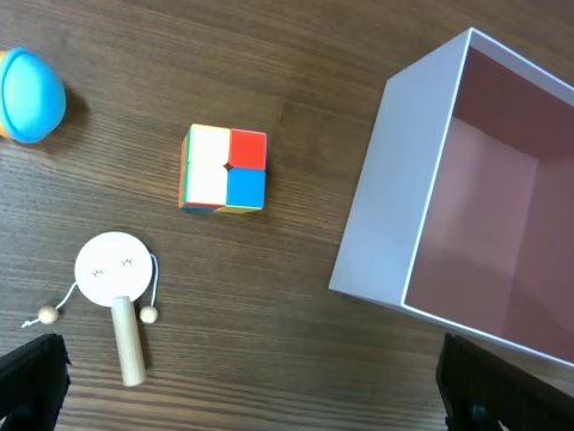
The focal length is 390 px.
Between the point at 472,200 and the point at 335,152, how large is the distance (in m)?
0.147

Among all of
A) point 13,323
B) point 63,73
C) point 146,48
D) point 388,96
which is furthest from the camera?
point 388,96

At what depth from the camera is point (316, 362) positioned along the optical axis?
312mm

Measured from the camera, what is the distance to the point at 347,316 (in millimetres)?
325

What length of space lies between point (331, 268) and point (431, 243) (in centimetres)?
9.9

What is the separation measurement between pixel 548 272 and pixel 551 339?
5.8cm

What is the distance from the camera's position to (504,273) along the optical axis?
0.386 meters

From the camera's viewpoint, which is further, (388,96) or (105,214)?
(388,96)

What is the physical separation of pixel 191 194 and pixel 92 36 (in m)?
0.144

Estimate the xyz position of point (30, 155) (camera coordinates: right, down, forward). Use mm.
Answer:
(-173, -41, 246)

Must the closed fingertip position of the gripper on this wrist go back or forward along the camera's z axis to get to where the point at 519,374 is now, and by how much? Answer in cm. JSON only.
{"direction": "back", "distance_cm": 2.0}

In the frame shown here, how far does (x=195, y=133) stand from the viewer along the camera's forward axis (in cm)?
23.8

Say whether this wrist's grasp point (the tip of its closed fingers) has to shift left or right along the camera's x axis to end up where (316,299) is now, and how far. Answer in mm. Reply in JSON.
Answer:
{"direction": "right", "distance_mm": 32}

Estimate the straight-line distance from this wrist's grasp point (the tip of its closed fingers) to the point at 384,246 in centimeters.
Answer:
19.1

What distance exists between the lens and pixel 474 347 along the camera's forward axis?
0.086m

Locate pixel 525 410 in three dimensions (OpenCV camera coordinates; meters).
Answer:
(0.040, 0.033, 0.069)

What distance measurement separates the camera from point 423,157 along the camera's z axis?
0.862 feet

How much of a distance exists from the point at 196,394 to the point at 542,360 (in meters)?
0.338

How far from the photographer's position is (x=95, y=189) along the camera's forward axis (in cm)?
26.0

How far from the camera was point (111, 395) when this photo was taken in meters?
0.256

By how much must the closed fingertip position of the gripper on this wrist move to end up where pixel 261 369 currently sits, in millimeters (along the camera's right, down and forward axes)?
(-11, 84, 201)

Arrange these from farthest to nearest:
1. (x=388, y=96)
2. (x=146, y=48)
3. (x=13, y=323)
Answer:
(x=388, y=96), (x=146, y=48), (x=13, y=323)

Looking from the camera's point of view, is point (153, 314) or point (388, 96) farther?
point (388, 96)

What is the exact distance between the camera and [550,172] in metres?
0.392

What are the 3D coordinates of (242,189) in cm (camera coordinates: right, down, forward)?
(-2.9, -1.6, 24.7)

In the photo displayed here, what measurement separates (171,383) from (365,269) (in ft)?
0.526

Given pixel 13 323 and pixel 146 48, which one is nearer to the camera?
pixel 13 323
